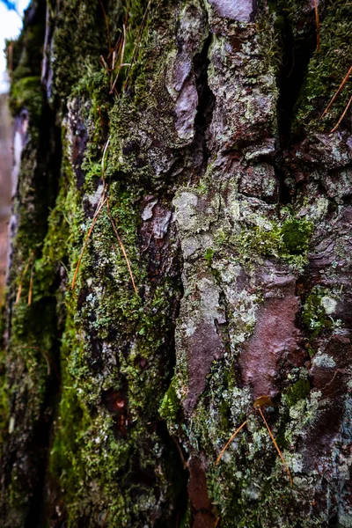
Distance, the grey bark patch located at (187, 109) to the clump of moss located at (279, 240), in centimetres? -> 8.7 centimetres
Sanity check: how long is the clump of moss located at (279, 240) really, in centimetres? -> 3.7 centimetres
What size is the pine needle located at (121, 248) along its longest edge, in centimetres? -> 5.7 centimetres
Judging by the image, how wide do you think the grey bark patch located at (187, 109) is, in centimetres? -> 1.1 centimetres
